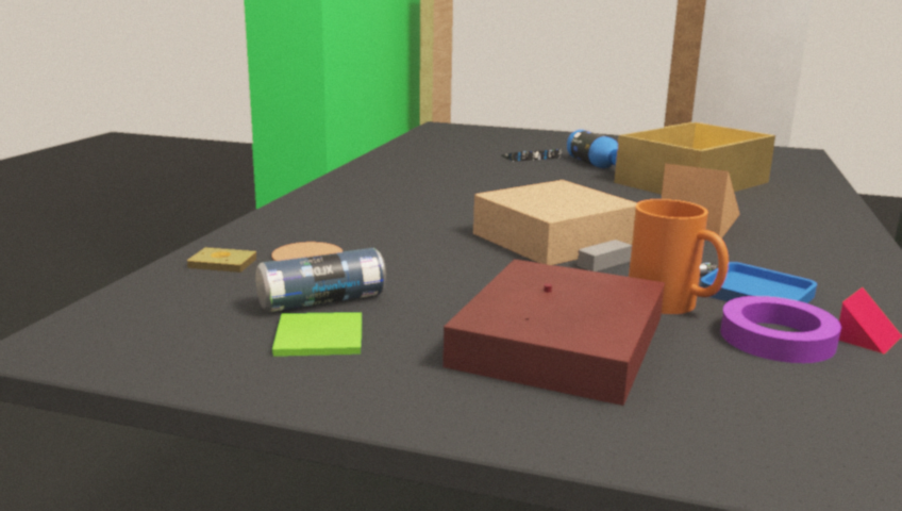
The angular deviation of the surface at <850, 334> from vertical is 0 degrees.
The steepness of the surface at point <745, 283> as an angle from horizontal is 0 degrees.
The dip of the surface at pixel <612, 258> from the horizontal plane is 90 degrees.
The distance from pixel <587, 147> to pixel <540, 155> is 0.106 m.
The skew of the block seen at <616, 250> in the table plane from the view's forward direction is 52 degrees.
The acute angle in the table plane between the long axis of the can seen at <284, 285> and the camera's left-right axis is 26 degrees.
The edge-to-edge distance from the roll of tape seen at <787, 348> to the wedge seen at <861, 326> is 0.005 m.
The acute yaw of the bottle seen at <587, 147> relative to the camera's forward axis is 23 degrees.
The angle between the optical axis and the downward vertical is 71 degrees.
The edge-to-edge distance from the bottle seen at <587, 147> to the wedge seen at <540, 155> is 0.013 m.
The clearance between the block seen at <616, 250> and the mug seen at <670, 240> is 0.069 m.
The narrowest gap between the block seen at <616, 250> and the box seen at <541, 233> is 0.016 m.
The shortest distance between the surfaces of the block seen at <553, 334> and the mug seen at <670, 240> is 0.014 m.
